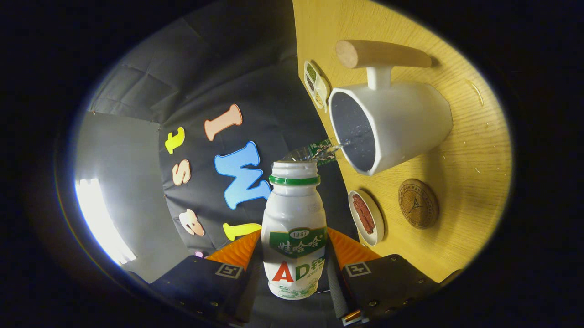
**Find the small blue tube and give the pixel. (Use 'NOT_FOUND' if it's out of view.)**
NOT_FOUND

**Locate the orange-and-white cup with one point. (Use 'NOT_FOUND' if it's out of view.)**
NOT_FOUND

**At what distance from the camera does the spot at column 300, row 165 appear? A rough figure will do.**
101 mm.

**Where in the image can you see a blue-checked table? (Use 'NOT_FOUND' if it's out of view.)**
NOT_FOUND

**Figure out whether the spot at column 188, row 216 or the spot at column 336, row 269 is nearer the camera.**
The spot at column 336, row 269.

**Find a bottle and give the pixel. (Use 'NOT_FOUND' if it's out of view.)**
column 294, row 228

